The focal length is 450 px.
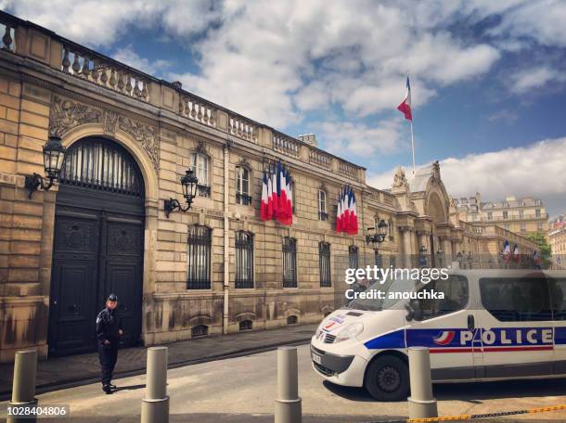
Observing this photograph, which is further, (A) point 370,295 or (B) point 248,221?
(B) point 248,221

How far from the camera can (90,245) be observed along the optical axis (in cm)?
1250

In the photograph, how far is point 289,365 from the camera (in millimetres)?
4840

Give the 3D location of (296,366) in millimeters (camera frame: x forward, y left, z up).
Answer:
(4906, -146, -1688)

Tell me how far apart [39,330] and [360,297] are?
7716mm

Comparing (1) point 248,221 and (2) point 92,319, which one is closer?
(2) point 92,319

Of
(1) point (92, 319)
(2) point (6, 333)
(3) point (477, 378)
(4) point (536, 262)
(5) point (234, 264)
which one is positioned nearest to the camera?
(3) point (477, 378)

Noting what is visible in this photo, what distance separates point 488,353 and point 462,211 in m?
50.9

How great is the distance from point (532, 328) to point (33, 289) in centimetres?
1052

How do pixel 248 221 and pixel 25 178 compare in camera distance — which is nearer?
pixel 25 178

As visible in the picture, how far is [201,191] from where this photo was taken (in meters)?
16.1

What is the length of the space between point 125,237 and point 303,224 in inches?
377

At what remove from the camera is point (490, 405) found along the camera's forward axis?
646 centimetres

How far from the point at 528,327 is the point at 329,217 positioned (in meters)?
16.3

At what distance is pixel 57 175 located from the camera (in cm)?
1106

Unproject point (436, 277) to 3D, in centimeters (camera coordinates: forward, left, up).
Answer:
(722, -246, -106)

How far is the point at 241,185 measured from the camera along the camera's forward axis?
1808cm

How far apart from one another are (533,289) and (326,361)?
3.58 m

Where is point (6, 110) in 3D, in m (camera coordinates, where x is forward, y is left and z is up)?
(10.70, 6.56, 2.38)

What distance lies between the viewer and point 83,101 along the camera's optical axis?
12469 mm

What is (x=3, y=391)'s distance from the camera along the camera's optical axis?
7844mm

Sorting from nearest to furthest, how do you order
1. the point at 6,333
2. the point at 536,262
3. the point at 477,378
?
the point at 477,378
the point at 6,333
the point at 536,262

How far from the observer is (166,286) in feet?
46.5
